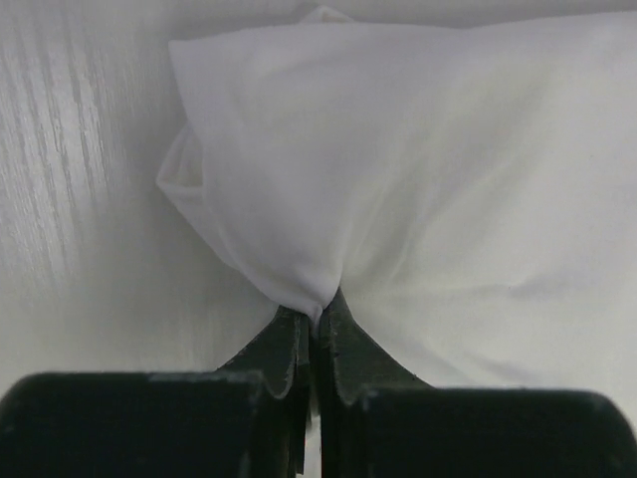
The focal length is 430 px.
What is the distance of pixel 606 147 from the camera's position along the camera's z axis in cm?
14.8

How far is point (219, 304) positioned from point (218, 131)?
0.057 meters

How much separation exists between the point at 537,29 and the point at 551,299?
96 mm

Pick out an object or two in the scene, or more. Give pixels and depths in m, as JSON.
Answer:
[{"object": "cloth", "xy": [319, 300], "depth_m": 0.123}]

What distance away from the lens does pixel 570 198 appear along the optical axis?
15.2 centimetres

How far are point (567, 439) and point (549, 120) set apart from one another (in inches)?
5.13

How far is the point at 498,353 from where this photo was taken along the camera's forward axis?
165 mm

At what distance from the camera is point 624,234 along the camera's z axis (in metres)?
0.164

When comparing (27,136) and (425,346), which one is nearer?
(27,136)

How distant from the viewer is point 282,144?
0.121m

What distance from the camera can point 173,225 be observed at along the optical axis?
0.126 m

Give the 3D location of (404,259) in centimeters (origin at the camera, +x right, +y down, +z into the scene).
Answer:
(2.8, 0.7, 14.2)

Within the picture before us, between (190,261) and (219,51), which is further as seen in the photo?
(190,261)

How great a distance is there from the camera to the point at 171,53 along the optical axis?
10.8cm

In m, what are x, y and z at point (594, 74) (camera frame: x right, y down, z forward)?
(0.088, -0.052, 0.135)

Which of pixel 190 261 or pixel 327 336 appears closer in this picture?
pixel 327 336

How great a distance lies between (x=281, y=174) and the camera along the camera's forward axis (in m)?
0.122

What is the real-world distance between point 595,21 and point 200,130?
0.123 meters
